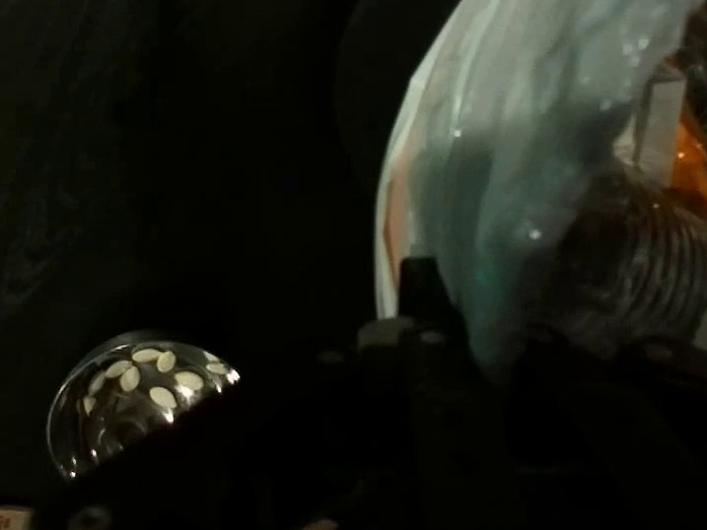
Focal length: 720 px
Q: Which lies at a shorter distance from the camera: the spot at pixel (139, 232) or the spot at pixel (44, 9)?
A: The spot at pixel (44, 9), it seems.
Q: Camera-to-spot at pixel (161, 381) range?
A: 0.492 meters from the camera.
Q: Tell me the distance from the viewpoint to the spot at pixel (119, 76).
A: I'd estimate 0.426 meters.
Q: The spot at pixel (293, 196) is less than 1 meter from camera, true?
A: Yes
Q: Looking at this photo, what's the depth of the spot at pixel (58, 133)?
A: The depth is 0.428 meters.
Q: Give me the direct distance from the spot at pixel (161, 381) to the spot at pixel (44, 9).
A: It's about 0.250 meters.
